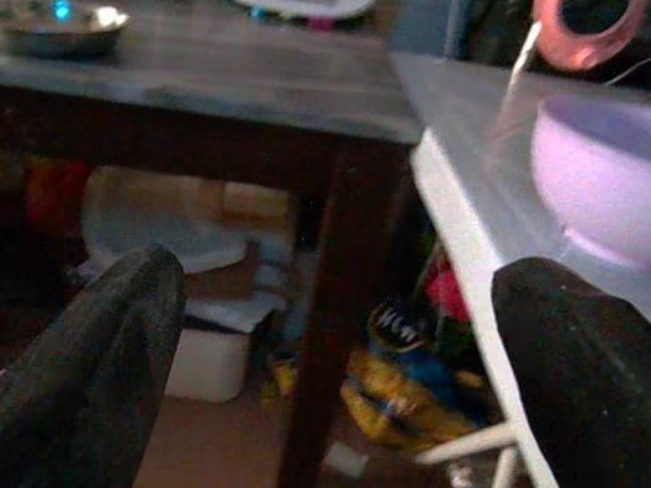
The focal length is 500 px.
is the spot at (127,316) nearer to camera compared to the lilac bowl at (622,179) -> Yep
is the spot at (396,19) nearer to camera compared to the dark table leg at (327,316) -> Nope
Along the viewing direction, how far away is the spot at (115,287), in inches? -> The spot at (115,287) sits about 3.0 in away.
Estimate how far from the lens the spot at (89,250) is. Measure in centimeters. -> Somewhere near 87.5 cm.
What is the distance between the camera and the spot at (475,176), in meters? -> 0.337 m or so.
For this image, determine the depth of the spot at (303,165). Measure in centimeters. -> The spot at (303,165) sits about 46.5 cm away.
